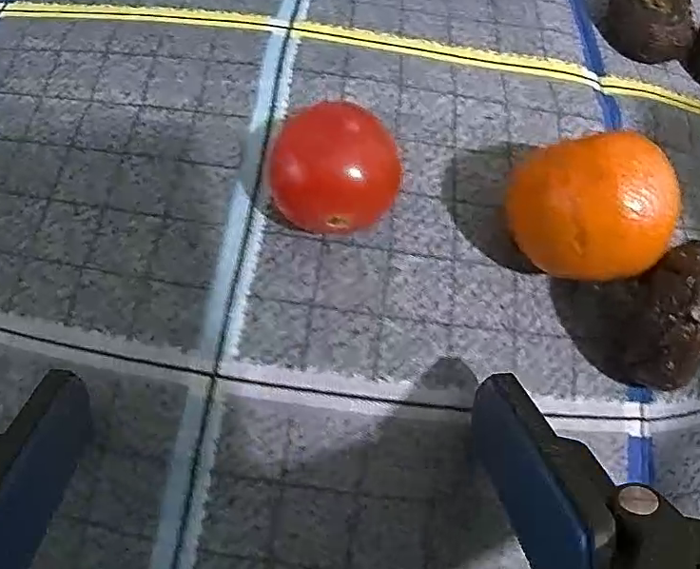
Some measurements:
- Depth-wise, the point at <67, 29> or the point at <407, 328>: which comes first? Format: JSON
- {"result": "point at <407, 328>"}
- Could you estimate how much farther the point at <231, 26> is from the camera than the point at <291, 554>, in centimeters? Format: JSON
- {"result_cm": 5.4}
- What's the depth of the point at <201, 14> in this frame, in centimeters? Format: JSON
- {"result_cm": 16.7}
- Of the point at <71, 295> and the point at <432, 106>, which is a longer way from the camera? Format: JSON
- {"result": "point at <432, 106>"}
